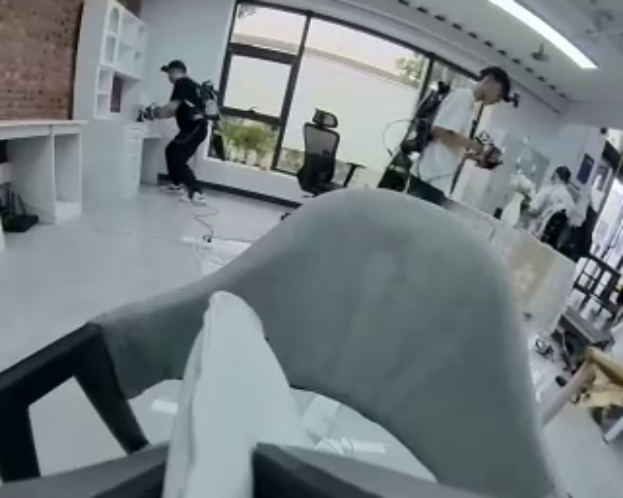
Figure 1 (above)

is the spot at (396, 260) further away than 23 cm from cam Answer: yes
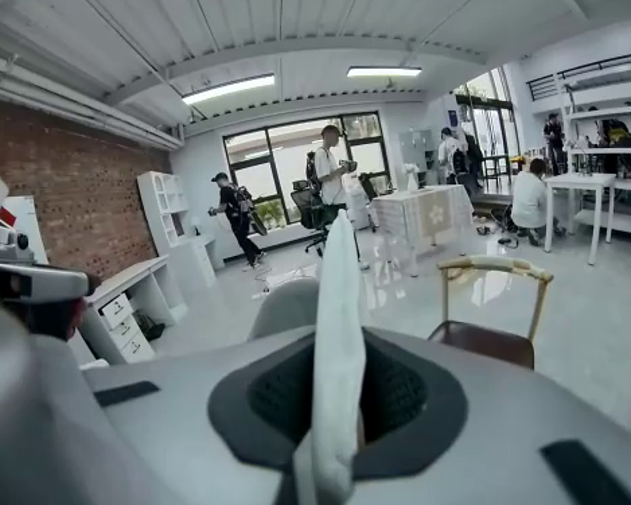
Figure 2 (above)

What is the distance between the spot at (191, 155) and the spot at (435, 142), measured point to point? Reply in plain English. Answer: The straight-line distance between the spot at (191, 155) and the spot at (435, 142) is 518.0 cm.
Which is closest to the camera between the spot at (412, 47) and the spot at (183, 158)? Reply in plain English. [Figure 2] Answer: The spot at (412, 47) and the spot at (183, 158) differ in depth, and the closer of them is the spot at (412, 47).
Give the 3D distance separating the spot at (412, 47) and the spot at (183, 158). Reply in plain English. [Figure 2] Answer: distance from the spot at (412, 47) to the spot at (183, 158) is roughly 434.3 cm
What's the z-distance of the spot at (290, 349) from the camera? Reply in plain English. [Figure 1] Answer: Looking through the camera, the spot at (290, 349) is about 32.9 cm away.
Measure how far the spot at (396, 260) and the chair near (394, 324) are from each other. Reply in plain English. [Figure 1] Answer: The actual distance between the spot at (396, 260) and the chair near (394, 324) is close to 6.9 cm.
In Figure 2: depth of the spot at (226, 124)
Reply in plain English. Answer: The distance between the lens and the spot at (226, 124) is 332.7 cm.
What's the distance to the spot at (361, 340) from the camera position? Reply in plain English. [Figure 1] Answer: The camera depth at the spot at (361, 340) is 32.7 cm.
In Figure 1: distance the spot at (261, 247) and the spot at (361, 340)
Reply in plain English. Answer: The segment joining the spot at (261, 247) and the spot at (361, 340) has a length of 15.5 cm.
